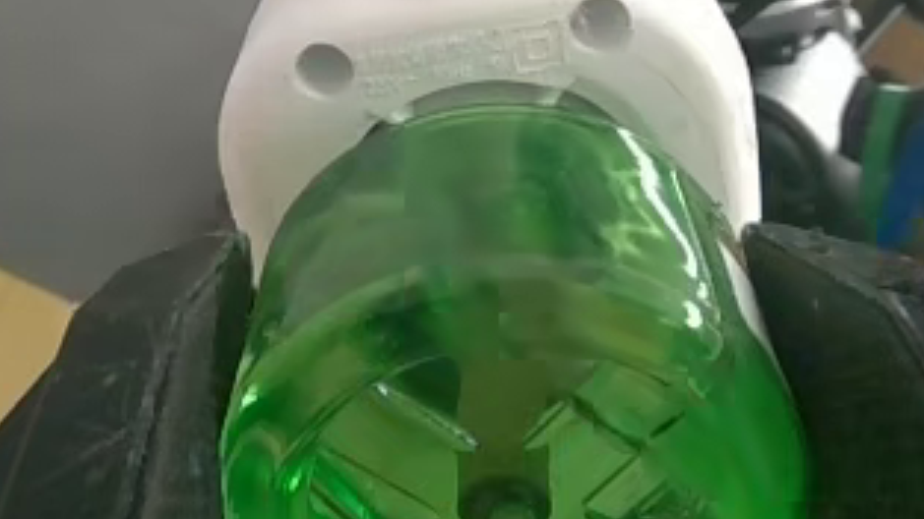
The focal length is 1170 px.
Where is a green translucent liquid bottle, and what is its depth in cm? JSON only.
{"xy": [512, 452], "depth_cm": 8.5}
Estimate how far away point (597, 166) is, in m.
0.094
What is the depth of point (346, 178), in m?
0.102
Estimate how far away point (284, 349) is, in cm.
8.3
